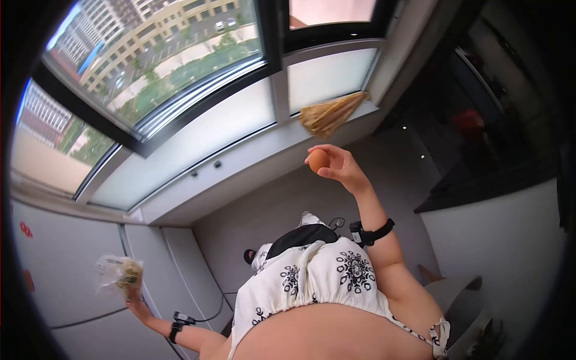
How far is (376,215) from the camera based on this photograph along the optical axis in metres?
0.379

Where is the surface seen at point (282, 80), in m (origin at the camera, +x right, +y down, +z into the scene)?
(-0.034, -0.437, 0.674)

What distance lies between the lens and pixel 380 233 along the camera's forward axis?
1.247 ft

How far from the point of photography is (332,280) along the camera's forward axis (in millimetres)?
234

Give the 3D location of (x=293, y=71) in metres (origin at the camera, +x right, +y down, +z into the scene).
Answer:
(0.010, -0.464, 0.642)

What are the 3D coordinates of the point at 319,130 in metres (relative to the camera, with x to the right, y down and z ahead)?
(0.154, -0.296, 0.949)

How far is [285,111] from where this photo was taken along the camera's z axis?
911mm

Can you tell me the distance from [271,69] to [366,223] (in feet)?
1.628

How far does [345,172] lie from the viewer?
36.2 cm

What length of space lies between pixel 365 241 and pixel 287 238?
24.7 centimetres

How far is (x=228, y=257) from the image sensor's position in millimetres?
1383

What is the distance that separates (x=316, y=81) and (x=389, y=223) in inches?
28.30

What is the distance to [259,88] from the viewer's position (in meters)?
0.686

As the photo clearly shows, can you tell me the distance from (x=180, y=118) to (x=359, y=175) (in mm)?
495

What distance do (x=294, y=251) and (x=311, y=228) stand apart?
17.2 cm

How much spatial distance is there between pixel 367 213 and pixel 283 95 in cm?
64.6

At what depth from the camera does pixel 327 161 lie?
37.6 cm

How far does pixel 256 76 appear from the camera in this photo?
0.459 m
